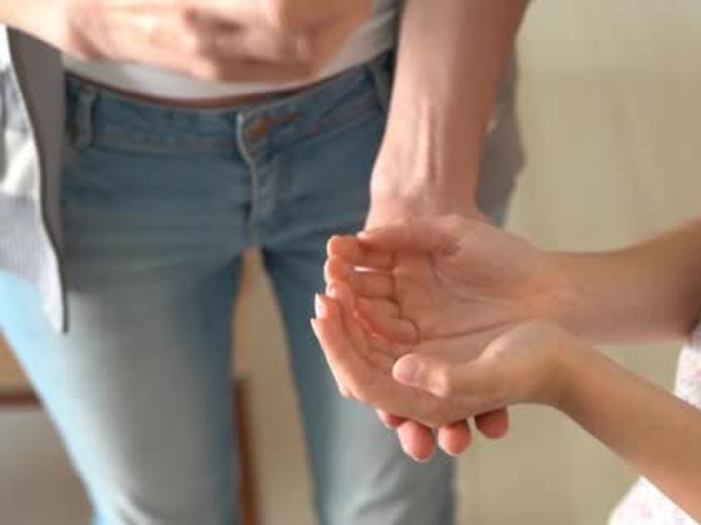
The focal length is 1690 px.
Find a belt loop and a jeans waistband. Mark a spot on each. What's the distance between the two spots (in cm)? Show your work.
Belt loop: at (83, 117), depth ~ 136.8 cm
Jeans waistband: at (223, 123), depth ~ 139.2 cm
Gap in the image plane ~ 10.9 cm
Depth gap = 139.2 - 136.8 = 2.4 cm
Distance = sqrt(gap in the image plane**2 + depth gap**2) = sqrt(10.9**2 + 2.4**2) = 11.2 cm
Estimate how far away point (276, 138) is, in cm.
141.6
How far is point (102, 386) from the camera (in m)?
1.500
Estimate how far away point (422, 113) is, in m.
1.405
